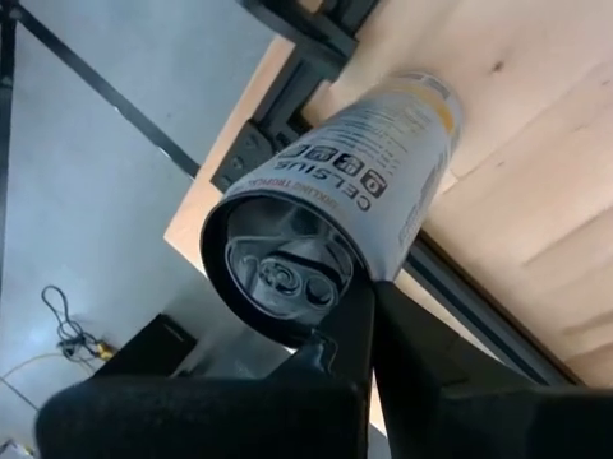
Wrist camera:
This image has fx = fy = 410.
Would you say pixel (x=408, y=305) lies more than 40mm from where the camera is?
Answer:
Yes
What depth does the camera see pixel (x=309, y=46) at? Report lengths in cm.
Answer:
Around 20.8cm.
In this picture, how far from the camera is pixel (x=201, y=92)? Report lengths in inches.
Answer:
About 49.9in from the camera.
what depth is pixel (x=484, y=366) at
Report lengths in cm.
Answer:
Roughly 6.2cm from the viewpoint.
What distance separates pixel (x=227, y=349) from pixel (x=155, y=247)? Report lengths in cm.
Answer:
roughly 56.2cm
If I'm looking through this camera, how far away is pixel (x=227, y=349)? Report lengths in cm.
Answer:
Depth: 188.3cm.
